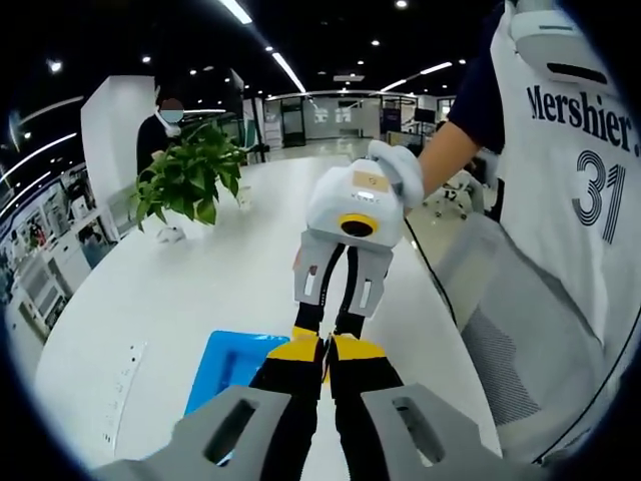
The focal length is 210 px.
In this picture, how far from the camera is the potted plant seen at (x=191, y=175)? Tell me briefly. The camera is 43.7 cm from the potted plant seen at (x=191, y=175).
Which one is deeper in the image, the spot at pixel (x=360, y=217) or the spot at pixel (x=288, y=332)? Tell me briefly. The spot at pixel (x=288, y=332), by depth.
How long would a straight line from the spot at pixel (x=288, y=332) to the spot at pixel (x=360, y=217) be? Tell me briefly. Straight line: 25.8 cm.
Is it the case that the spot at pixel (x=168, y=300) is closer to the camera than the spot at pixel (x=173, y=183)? yes
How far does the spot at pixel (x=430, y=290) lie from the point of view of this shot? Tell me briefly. About 37.2 cm from the camera.
